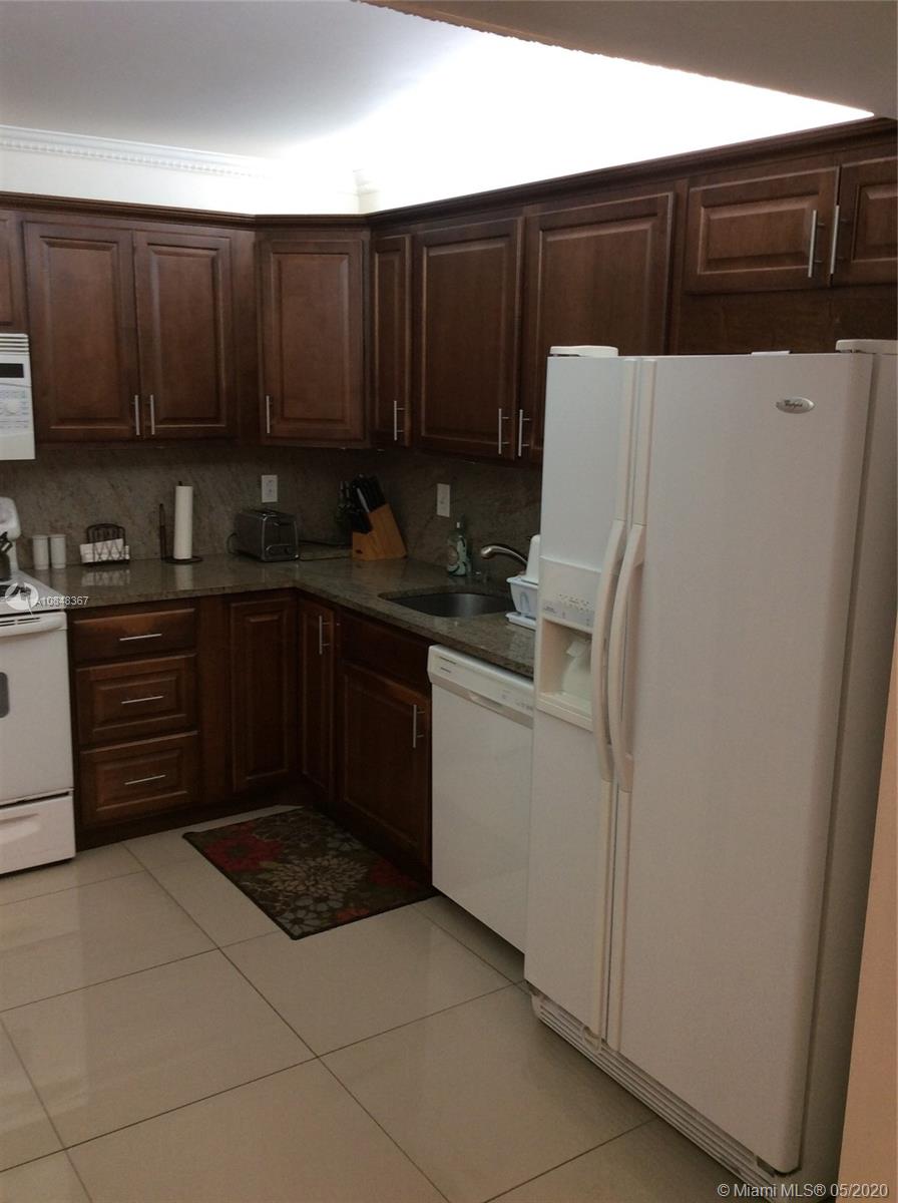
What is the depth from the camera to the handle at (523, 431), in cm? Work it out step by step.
Edge pixels: (523, 410), (521, 458)
Real span parallel to the image plane ≈ 14.2 cm
Span in the image = √((523 − 521)² + (458 − 410)²) = 48 px
Focal length ≈ 1110 px
Distance from the camera = focal length × real span ÷ span in the image = 1110 × 14.2 ÷ 48 = 328.4 cm
